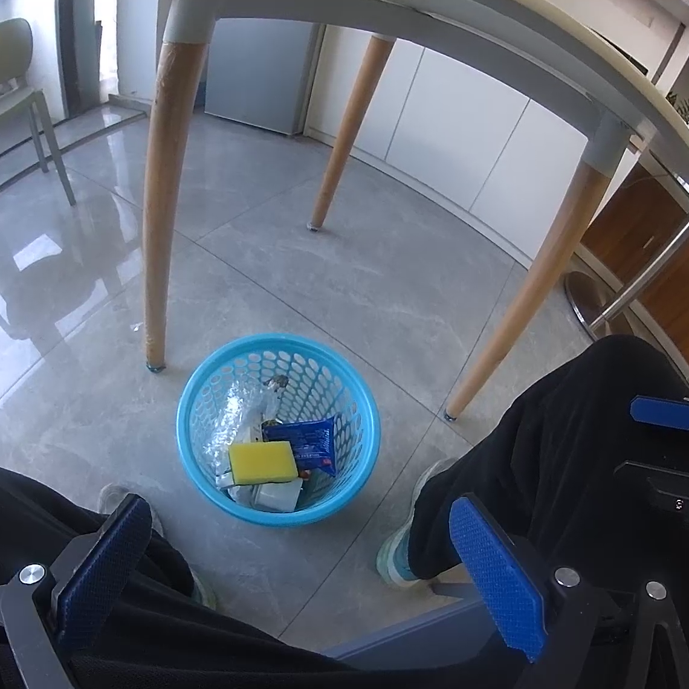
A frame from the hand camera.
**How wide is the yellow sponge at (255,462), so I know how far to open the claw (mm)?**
56 mm

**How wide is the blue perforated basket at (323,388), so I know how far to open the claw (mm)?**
261 mm

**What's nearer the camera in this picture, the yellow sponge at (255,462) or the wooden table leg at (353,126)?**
The yellow sponge

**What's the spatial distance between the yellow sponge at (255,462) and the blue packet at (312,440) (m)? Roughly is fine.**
0.10 m

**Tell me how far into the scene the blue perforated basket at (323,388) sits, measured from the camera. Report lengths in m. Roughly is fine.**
0.57 m

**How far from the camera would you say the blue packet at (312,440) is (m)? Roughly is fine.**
0.55 m

